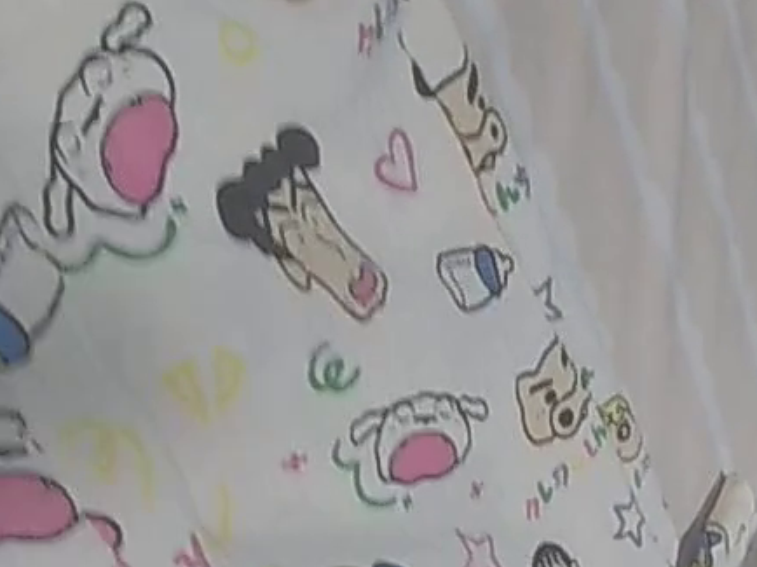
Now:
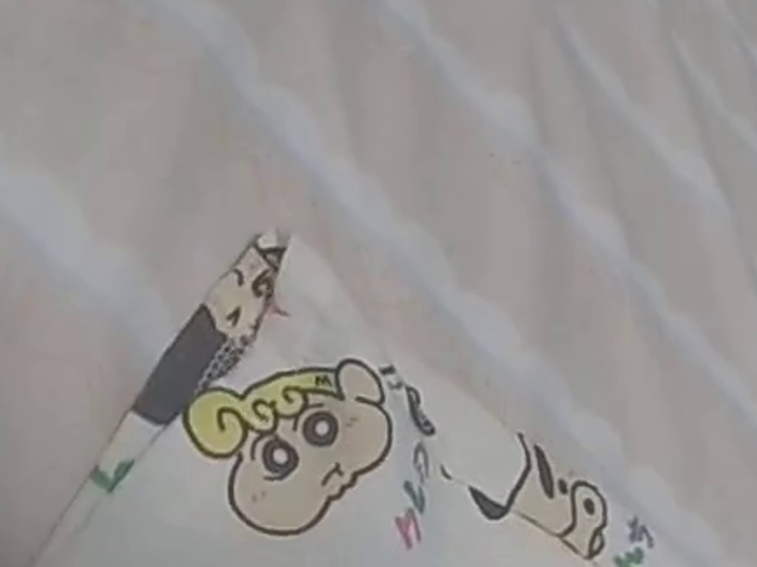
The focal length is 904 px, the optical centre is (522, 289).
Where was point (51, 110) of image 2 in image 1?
out of view
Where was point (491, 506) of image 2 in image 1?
[422, 84]
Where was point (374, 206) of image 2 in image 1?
out of view
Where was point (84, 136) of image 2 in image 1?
out of view
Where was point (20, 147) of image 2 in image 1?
out of view
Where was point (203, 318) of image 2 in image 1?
out of view
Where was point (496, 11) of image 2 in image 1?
out of view
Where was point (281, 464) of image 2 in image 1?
out of view
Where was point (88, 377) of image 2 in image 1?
out of view
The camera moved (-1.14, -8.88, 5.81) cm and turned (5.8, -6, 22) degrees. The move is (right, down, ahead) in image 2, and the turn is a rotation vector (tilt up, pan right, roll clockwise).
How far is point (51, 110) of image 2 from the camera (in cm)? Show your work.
In image 1: out of view, so can't triangulate
Depth by eye ≈ 20.4 cm
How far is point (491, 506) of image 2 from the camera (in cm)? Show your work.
In image 1: (422, 84)
Lens distortion: small
With the camera's turn undone = (422, 84) rotated by (-5.8, 6, -22) degrees = (465, 211)
Disparity in y = 211 - 506 = -295 px
Pixels from centre = 211 - 289 = -78 px
Depth = (focal length · move down - pixels from centre · move ahead) / disparity = (904 · (-8.88) - (-78) · 5.81) / (-295) = (-8027.52 - (-453.18)) / (-295) = -7574.34 / (-295) = 25.7 cm
